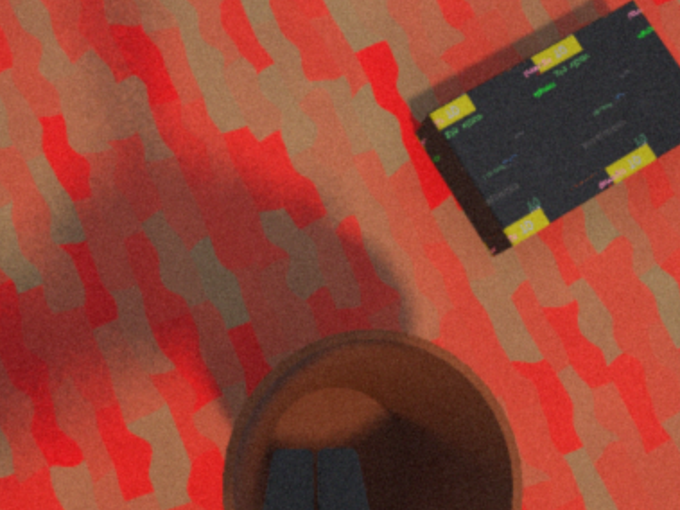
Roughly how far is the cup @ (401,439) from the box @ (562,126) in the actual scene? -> 0.147 metres
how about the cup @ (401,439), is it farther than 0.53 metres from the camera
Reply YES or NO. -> NO
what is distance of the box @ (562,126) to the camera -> 0.327 metres
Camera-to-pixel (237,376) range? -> 0.319 metres
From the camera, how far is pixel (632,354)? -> 0.342 metres
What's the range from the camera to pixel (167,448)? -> 0.310 metres
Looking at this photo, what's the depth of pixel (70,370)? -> 0.311 metres
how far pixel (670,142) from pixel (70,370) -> 0.268 metres
